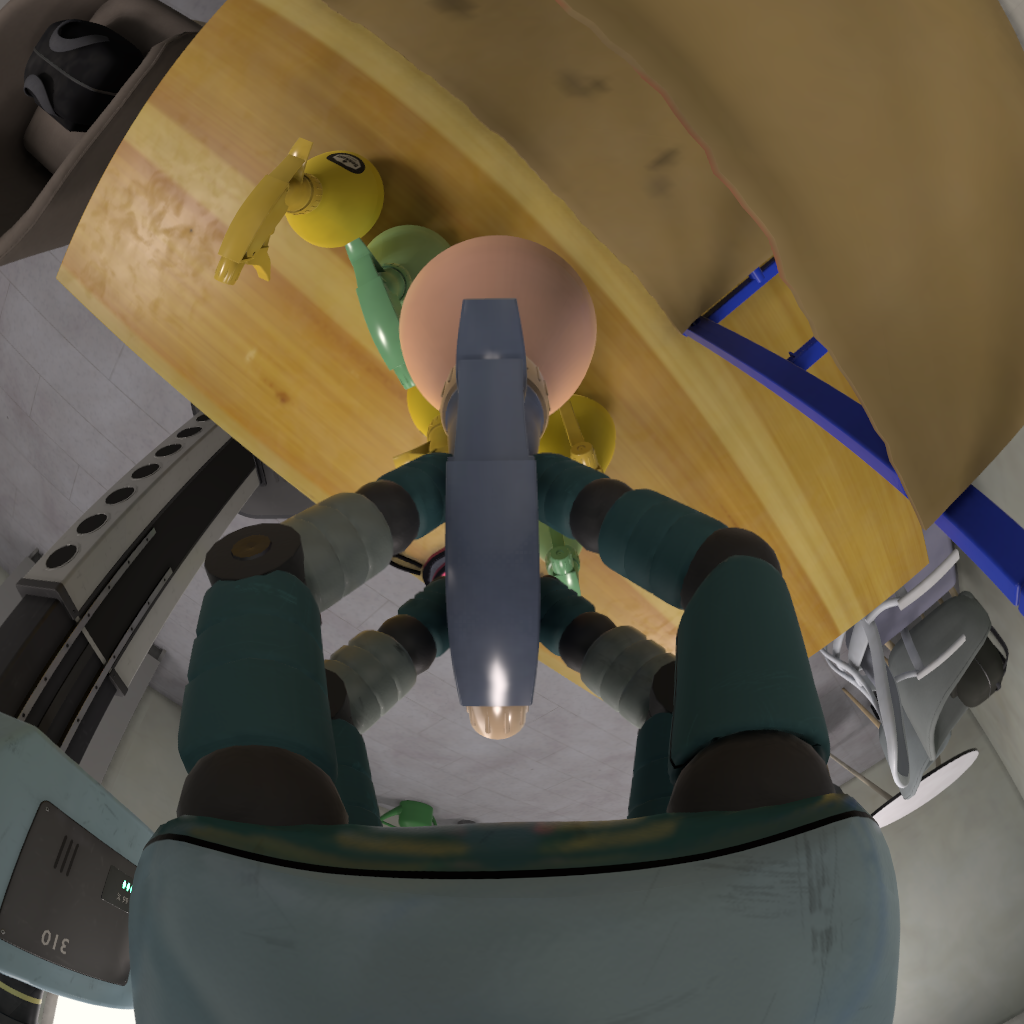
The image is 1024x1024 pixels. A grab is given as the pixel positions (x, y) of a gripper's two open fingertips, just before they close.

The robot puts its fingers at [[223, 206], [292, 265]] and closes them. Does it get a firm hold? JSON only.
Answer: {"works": true}

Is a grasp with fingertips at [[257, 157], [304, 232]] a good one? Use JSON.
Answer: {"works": true}

